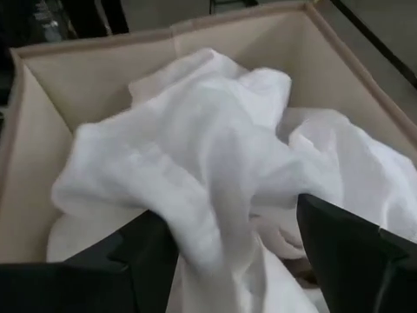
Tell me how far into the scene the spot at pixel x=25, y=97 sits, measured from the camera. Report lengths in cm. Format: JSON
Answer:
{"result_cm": 22.2}
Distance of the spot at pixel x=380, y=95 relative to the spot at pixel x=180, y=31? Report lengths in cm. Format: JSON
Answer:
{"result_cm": 17.0}
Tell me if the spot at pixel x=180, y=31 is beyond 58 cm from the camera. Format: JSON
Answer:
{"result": false}
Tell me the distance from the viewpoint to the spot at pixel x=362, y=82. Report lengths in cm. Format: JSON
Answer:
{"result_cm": 21.1}
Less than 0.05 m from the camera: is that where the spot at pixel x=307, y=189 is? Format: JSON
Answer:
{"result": false}
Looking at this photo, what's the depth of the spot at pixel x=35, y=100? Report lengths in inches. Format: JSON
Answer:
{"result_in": 9.4}
